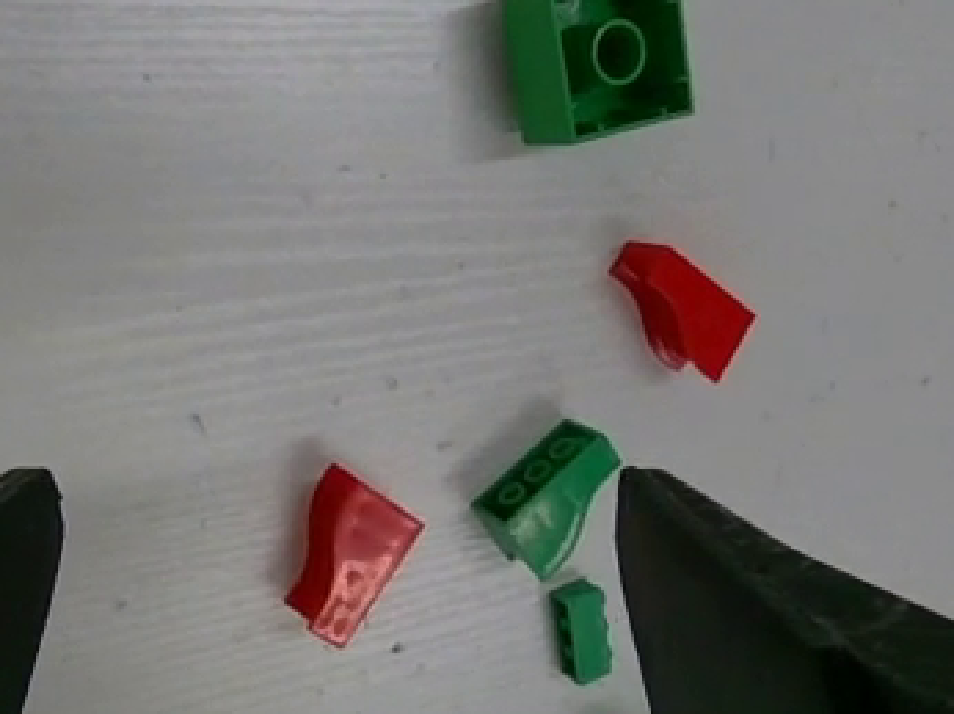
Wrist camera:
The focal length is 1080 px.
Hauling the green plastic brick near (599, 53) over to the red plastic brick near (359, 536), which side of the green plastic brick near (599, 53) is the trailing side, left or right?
right
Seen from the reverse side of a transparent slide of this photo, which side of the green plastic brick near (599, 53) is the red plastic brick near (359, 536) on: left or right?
right
